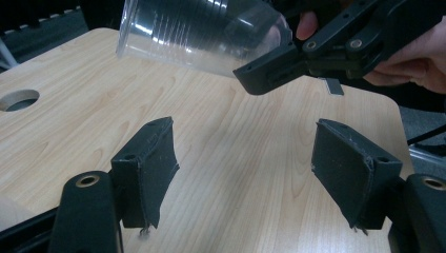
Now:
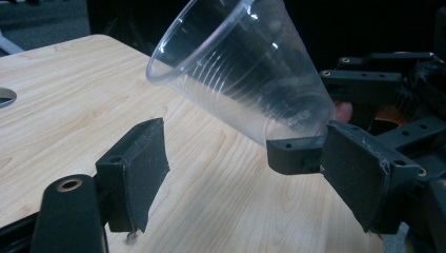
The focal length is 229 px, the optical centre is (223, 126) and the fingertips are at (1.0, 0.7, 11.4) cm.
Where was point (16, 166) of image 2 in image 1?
[53, 147]
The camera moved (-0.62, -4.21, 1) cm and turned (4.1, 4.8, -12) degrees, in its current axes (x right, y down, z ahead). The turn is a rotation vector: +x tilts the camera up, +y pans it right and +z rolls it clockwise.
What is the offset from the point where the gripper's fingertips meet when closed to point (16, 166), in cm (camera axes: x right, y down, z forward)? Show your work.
Match in image 1: (53, 147)
Lens distortion: small
With the camera's turn undone = (53, 147) rotated by (-4.1, -4.8, 12) degrees = (18, 125)
Disparity in y = 125 - 166 = -41 px
Pixels from centre = 125 - 126 = -1 px
Depth = (focal length · move down - pixels from centre · move ahead) / disparity = (229 · (-4.21) - (-1) · 1) / (-41) = (-964.09 - (-1)) / (-41) = -963.09 / (-41) = 23.5 cm
Right of the camera ≈ -21.4 cm
Down from the camera ≈ 4.1 cm
Offset = (right, down, depth) - fingertips = (-21.4, 4.1, 23.5) - (1.0, 0.7, 11.4) = (-22.4, 3.4, 12.1) cm
Between the fingers? no
